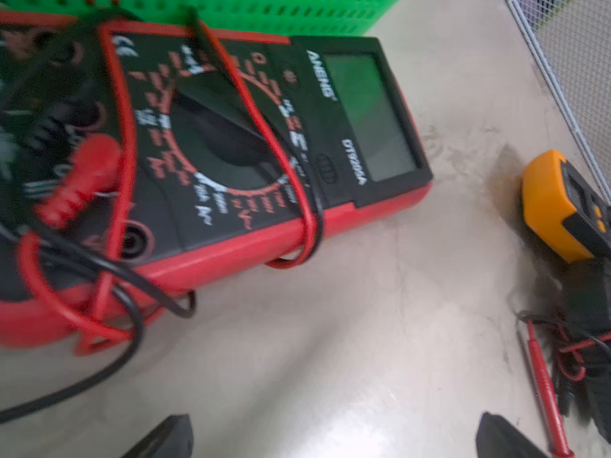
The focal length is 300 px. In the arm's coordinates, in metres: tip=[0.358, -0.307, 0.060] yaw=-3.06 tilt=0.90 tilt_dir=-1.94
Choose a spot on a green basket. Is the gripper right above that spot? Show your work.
Green basket: at (292, 16)
Where the gripper would land: (292, 413)
Error right in the image ≈ -0.019 m
Error up in the image ≈ 0.166 m
Image right, in the arm's axes = (cos(yaw), sin(yaw)) = (cos(-3.06), sin(-3.06)) = (-0.997, -0.082)
Image up, in the arm's axes = (-sin(yaw), cos(yaw)) = (0.082, -0.997)
Move = error right × image right + error up × image up = -0.019 × (-0.997, -0.082) + 0.166 × (0.082, -0.997) = (0.033, -0.164) m
Target = tip + move = (0.358, -0.307) + (0.033, -0.164) = (0.391, -0.471) m
Distance to move = √(0.033² + (-0.164)²) = 0.167 m
Lined up (within 0.02 m)? 0.167 ≥ 0.02, so no
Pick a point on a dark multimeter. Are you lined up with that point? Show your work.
Dark multimeter: at (214, 212)
Where the gripper would land: (292, 413)
Error right in the image ≈ -0.043 m
Error up in the image ≈ 0.062 m
Image right, in the arm's axes = (cos(yaw), sin(yaw)) = (cos(-3.06), sin(-3.06)) = (-0.997, -0.082)
Image up, in the arm's axes = (-sin(yaw), cos(yaw)) = (0.082, -0.997)
Move = error right × image right + error up × image up = -0.043 × (-0.997, -0.082) + 0.062 × (0.082, -0.997) = (0.048, -0.058) m
Target = tip + move = (0.358, -0.307) + (0.048, -0.058) = (0.406, -0.365) m
Distance to move = √(0.048² + (-0.058)²) = 0.075 m
Lined up (within 0.02 m)? 0.075 ≥ 0.02, so no
